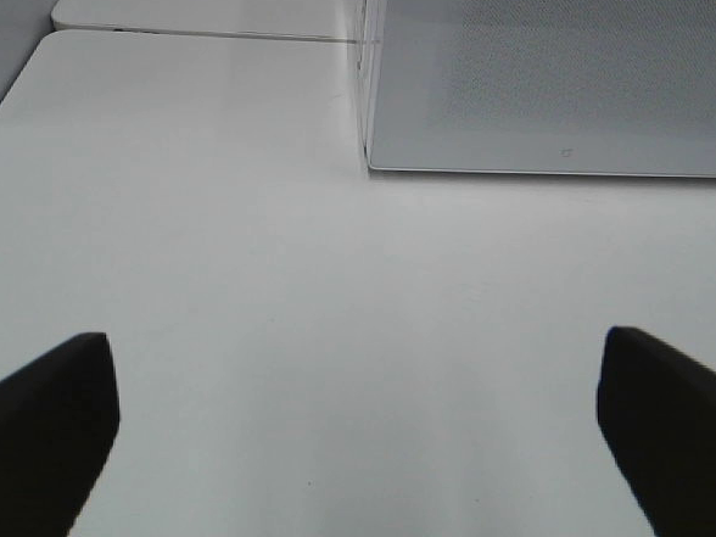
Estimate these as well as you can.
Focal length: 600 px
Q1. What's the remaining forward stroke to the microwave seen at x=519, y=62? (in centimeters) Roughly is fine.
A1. 37

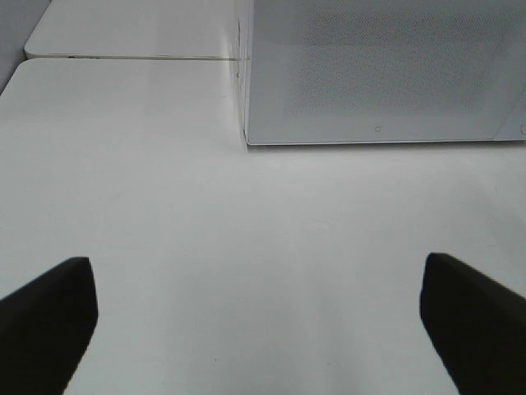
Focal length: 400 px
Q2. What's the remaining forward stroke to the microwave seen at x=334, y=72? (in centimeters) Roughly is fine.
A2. 37

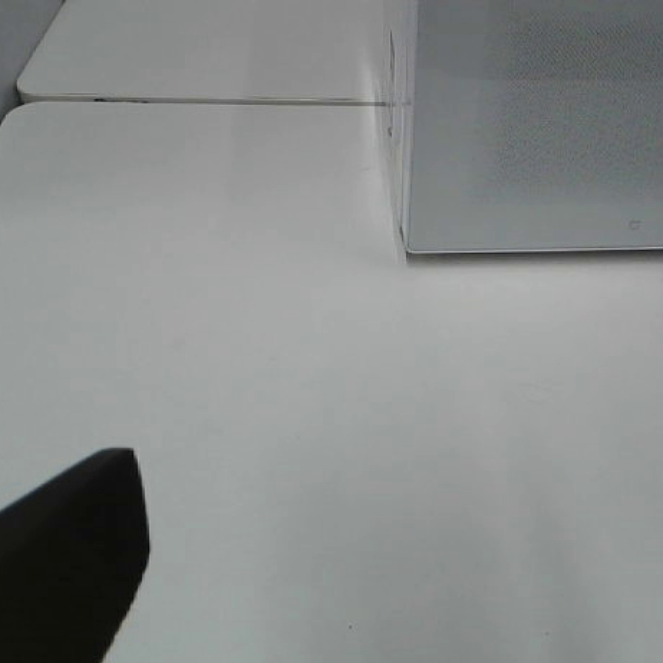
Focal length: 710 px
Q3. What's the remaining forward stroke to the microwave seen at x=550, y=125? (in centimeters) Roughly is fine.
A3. 37

